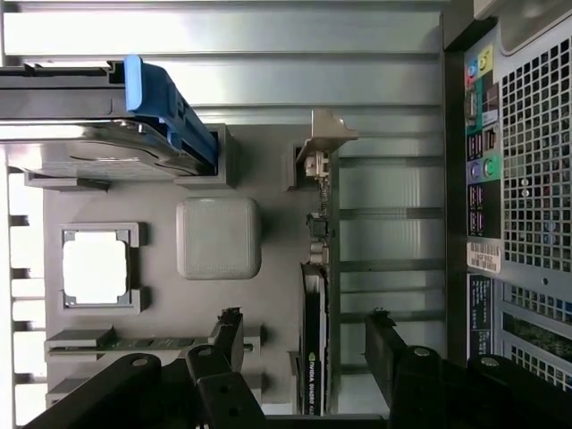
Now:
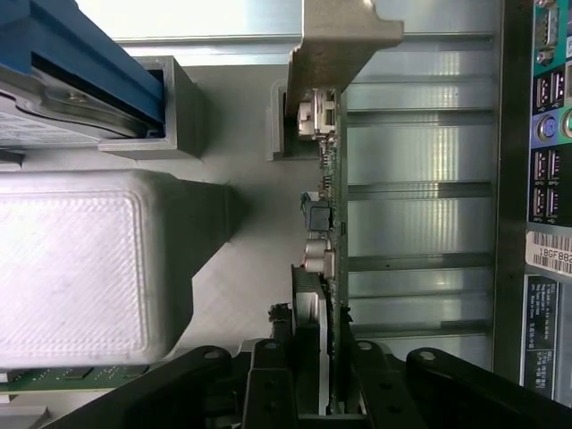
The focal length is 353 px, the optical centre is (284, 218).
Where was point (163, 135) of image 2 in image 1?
[215, 173]
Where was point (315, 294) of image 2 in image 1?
[317, 276]
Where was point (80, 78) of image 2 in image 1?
[192, 147]
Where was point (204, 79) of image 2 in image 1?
[238, 133]
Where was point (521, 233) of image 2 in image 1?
[463, 244]
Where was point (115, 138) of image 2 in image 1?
[185, 176]
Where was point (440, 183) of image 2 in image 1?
[406, 208]
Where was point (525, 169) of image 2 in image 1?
[464, 198]
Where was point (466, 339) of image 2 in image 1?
[429, 323]
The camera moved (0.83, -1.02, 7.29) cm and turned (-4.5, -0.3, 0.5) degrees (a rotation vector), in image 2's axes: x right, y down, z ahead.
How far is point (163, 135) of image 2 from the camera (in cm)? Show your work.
Match in image 1: (215, 173)
Lens distortion: small
With the camera's turn undone = (215, 173) rotated by (4.5, 0.3, -0.5) degrees = (216, 145)
Parallax in x = 216 - 163 = 53 px
Pixels from centre = 216 - 284 = -68 px
Depth = (focal length * move right - pixels from centre * move ahead) / parallax = (353 * 0.83 - (-68) * 7.29) / 53 = (292.99 - (-495.72)) / 53 = 788.71 / 53 = 14.9 cm
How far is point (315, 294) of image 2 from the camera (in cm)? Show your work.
Match in image 1: (317, 276)
Lens distortion: small
With the camera's turn undone = (317, 276) rotated by (4.5, 0.3, -0.5) degrees = (319, 248)
Parallax in y = 248 - 294 = -46 px
Pixels from centre = 248 - 218 = 30 px
Depth = (focal length * move down - pixels from centre * move ahead) / parallax = (353 * (-1.02) - 30 * 7.29) / (-46) = (-360.06 - 218.7) / (-46) = -578.76 / (-46) = 12.6 cm
